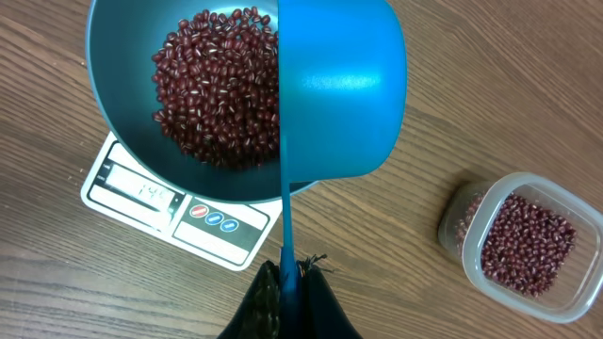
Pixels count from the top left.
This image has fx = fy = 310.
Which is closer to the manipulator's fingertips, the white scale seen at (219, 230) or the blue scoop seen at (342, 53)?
the blue scoop
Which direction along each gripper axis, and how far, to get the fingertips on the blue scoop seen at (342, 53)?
right by 0.7 inches / up by 2.5 inches / forward by 2.3 inches
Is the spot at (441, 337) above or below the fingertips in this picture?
below
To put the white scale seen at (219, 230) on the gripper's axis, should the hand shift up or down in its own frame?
down
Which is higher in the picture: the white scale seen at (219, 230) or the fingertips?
the white scale seen at (219, 230)
